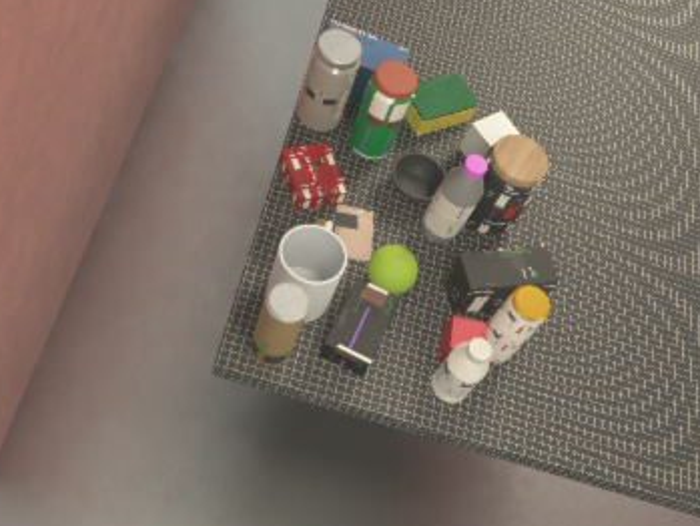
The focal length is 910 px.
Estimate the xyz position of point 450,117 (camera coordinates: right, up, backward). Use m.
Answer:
(0.154, 0.222, -1.409)

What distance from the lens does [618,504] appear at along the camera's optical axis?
199.3cm

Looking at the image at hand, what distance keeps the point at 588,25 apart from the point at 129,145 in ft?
3.578

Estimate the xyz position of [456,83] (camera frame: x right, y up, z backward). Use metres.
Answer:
(0.165, 0.278, -1.430)

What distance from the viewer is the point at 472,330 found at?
119.8cm

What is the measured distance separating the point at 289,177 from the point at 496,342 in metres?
0.368

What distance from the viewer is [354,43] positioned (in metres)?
1.268

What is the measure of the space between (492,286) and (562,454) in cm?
24.2

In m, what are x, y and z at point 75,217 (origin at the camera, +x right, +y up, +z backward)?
(-0.544, 0.089, -1.813)

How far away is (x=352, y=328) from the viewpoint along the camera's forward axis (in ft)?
3.833

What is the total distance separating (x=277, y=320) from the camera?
1.047 m

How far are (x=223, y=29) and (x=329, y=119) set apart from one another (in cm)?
119.0

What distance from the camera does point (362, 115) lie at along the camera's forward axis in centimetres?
129.9

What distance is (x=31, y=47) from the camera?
1.245 meters

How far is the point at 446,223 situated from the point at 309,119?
0.256 meters

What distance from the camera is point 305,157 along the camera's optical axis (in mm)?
1299

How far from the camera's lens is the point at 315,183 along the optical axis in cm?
128.0
